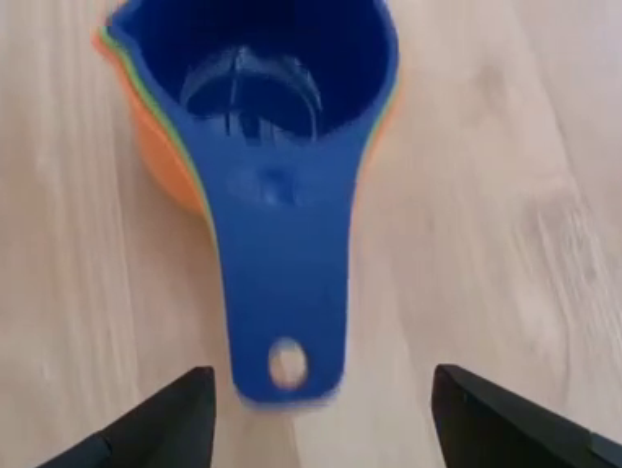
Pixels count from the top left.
The separation between the fingertips and the small navy plastic measuring cup measures 4.3 inches.
